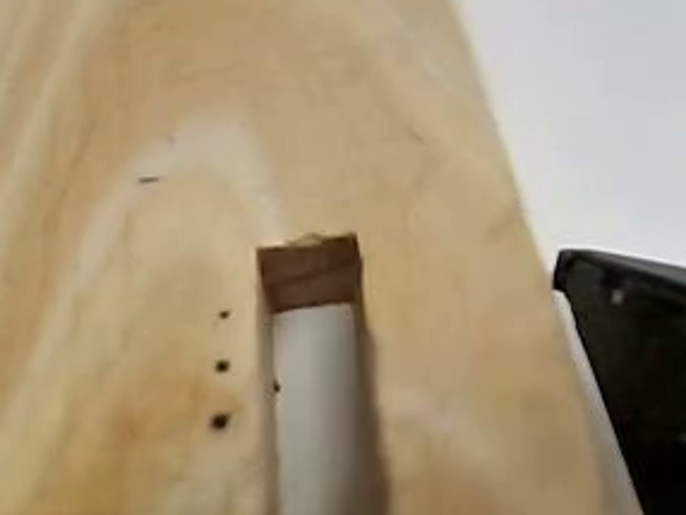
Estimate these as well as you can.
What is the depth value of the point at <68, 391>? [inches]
4.0 in
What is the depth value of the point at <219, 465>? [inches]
3.8 in
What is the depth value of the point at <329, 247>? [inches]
4.0 in
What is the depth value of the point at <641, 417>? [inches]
3.3 in
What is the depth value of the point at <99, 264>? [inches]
4.3 in
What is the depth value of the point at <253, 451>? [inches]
3.8 in
